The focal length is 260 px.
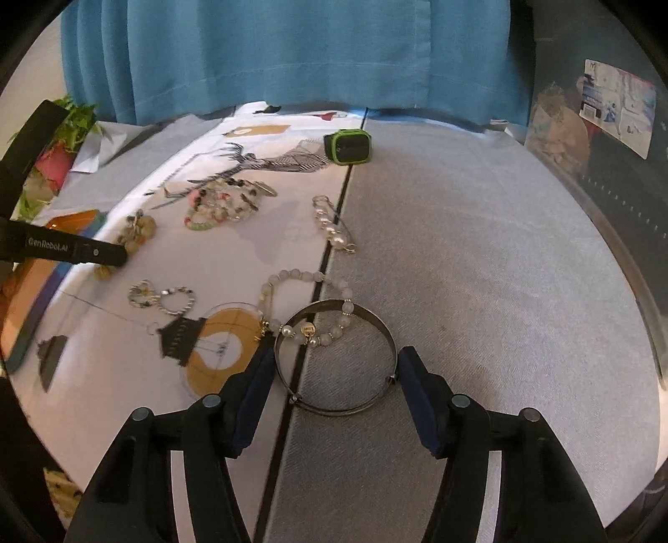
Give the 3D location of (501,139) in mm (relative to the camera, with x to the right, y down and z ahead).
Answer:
(341, -293, 382)

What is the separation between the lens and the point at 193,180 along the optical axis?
261mm

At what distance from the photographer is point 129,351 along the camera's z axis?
4.78 inches

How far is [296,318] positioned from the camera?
0.457ft

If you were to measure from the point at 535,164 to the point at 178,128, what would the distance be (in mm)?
776

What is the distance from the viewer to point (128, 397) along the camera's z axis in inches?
4.01

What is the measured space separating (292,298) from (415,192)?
158 millimetres

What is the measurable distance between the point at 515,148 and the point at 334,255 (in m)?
0.454

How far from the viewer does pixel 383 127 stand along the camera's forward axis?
371 mm

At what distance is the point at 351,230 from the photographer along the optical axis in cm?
18.8

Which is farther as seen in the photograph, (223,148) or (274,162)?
(223,148)

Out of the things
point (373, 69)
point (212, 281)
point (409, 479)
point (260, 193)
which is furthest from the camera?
point (373, 69)

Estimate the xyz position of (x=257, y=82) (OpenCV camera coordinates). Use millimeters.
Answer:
(-173, -448, 426)

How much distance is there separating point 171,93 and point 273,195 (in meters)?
0.593

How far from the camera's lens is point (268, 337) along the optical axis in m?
0.132

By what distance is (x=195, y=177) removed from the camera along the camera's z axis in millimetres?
266

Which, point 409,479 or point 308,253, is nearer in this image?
point 409,479
